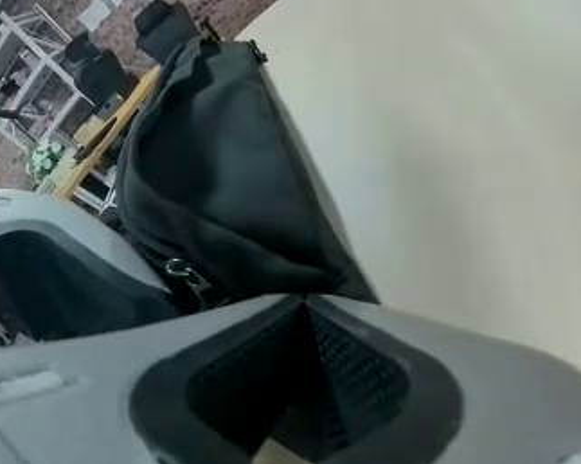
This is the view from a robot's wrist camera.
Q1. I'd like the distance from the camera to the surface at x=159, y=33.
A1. approximately 165.2 centimetres

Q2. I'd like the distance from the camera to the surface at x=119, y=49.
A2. approximately 207.8 centimetres

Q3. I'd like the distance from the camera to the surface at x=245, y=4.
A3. approximately 206.7 centimetres

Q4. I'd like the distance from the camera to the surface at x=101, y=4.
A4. approximately 169.3 centimetres

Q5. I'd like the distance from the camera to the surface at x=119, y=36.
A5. approximately 198.6 centimetres

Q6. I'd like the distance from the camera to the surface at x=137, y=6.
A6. approximately 181.2 centimetres

